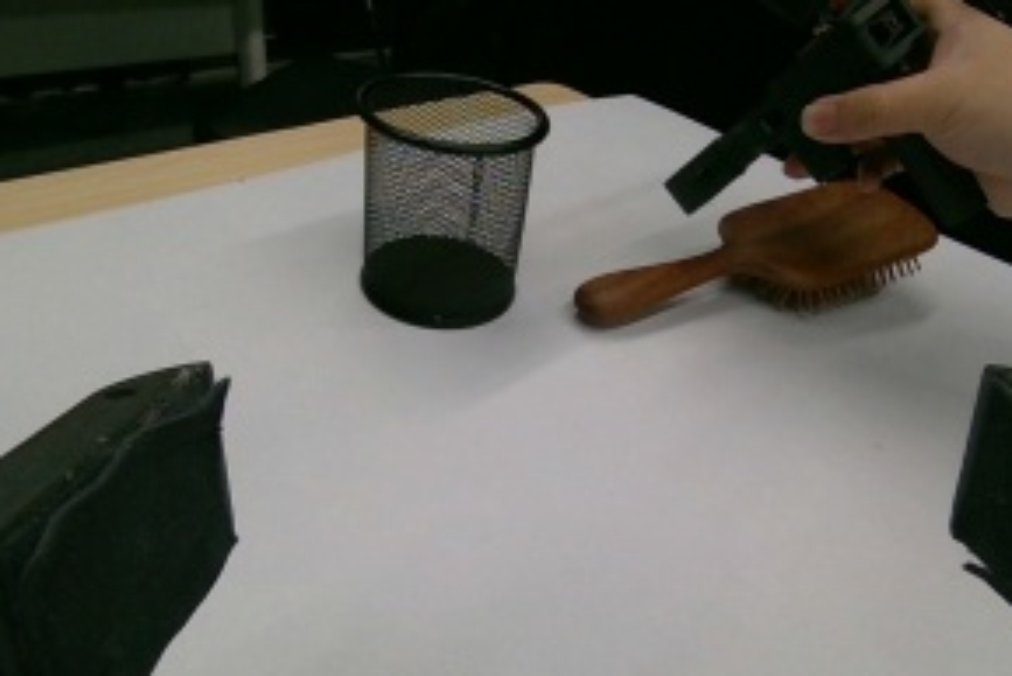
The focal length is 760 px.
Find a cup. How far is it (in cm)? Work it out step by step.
Pixel: (463, 267)
Endpoints: (453, 75), (453, 327)
Apparent size = 327 - 75 = 252 px
Actual size ≈ 12.7 cm
Distance from the camera = focal length * actual size / apparent size = 760 * 12.7 / 252 = 38.3 cm
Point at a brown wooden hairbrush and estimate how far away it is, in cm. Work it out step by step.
Pixel: (817, 243)
Endpoints: (739, 208), (765, 299)
Apparent size = sqrt((765 - 739)^2 + (299 - 208)^2) = 95 px
Actual size ≈ 5.7 cm
Distance from the camera = focal length * actual size / apparent size = 760 * 5.7 / 95 = 45.6 cm
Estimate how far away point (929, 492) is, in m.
0.350
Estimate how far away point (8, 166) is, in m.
1.620
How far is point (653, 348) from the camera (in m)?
0.403
